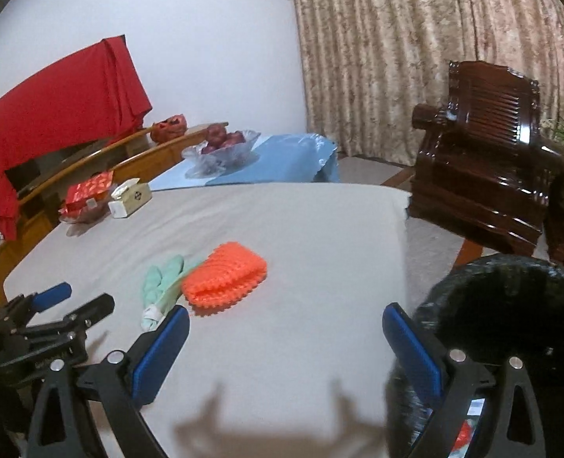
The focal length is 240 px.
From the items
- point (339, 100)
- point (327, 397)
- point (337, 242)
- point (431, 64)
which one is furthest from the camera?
point (339, 100)

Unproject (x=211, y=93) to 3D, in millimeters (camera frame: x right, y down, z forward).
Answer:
(-580, -1112, 1692)

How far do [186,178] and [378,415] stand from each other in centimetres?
79.5

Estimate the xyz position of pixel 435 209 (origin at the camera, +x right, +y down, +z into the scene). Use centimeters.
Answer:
(81.2, -10.9, 109.1)

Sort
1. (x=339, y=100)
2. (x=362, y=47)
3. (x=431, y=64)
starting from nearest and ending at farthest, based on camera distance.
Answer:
1. (x=431, y=64)
2. (x=362, y=47)
3. (x=339, y=100)

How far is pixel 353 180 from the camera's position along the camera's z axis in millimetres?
1768

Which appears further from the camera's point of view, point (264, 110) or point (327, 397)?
point (264, 110)

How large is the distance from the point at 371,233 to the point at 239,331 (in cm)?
24.2

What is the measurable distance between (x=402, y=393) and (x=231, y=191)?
0.540m

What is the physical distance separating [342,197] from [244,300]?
0.293 metres

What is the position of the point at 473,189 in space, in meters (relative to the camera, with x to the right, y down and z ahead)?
(0.910, -0.197, 0.871)

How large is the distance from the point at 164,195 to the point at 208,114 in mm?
1386

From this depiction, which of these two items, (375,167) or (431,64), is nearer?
(431,64)

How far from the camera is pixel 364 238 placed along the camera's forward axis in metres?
0.351

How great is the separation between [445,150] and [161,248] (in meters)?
1.400

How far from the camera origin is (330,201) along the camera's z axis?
46.4 centimetres

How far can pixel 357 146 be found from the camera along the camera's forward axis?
2.193 m

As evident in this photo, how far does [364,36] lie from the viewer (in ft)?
5.018

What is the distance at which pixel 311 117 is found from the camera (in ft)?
7.978

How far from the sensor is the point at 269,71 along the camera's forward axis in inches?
77.45

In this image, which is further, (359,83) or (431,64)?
(359,83)

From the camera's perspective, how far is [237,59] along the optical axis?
67.21 inches

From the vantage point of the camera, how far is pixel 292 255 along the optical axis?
0.342 m
